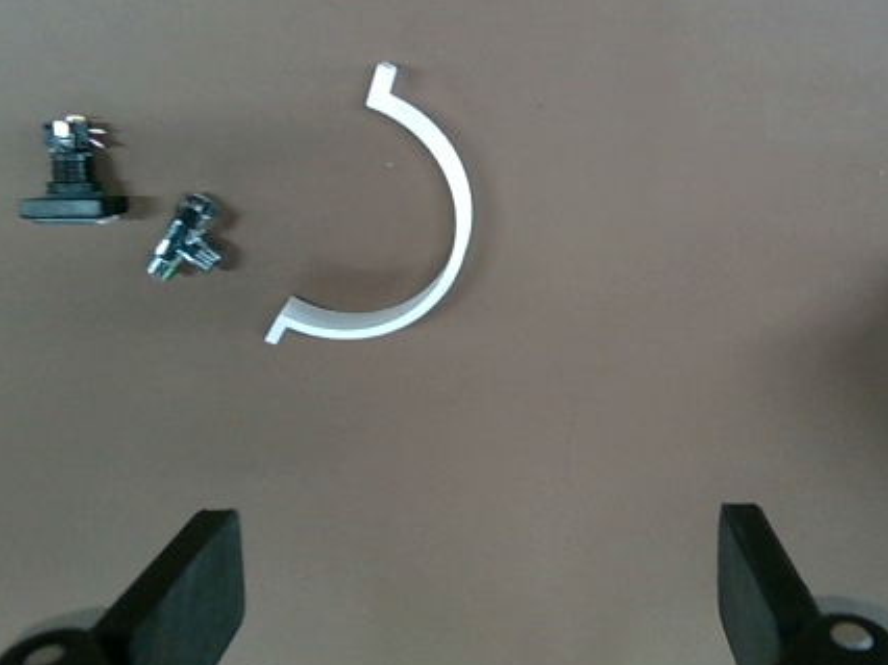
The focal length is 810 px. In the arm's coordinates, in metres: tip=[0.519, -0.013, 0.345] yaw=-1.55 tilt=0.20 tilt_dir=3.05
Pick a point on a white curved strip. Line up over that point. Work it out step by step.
White curved strip: at (301, 315)
Going straight down, the gripper lands at: (531, 157)
Offset right in the image ≈ -0.152 m
Offset up in the image ≈ -0.102 m
Image right, in the arm's axes = (cos(yaw), sin(yaw)) = (cos(-1.55), sin(-1.55)) = (0.021, -1.000)
Image up, in the arm's axes = (-sin(yaw), cos(yaw)) = (1.000, 0.021)
Move = offset right × image right + offset up × image up = -0.152 × (0.021, -1.000) + (-0.102) × (1.000, 0.021) = (-0.105, 0.150) m
Goal = tip + move = (0.519, -0.013) + (-0.105, 0.150) = (0.414, 0.137) m
Distance to move = √((-0.105)² + 0.150²) = 0.183 m
Lined up already (within 0.02 m)? 0.183 ≥ 0.02, so no
